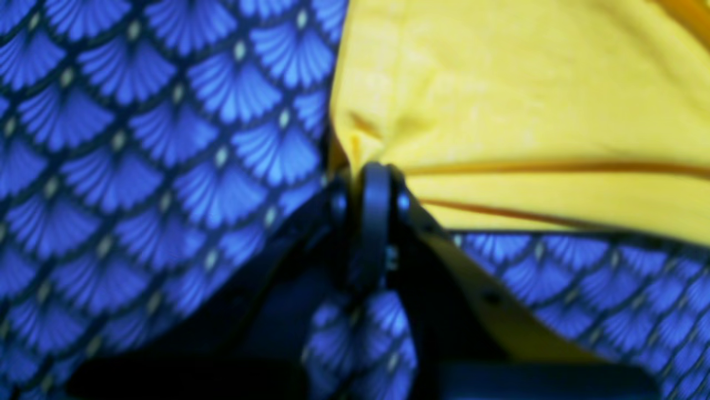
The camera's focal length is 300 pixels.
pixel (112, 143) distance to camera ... 11cm.
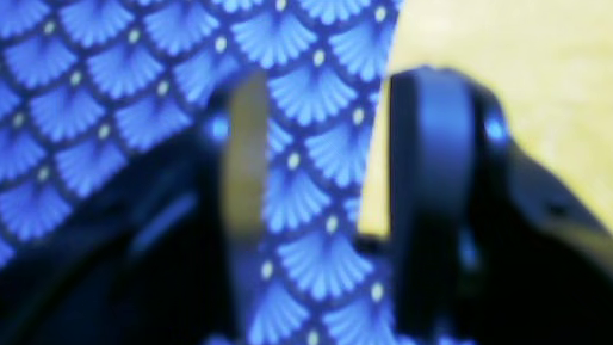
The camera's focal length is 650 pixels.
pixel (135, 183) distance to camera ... 9cm.
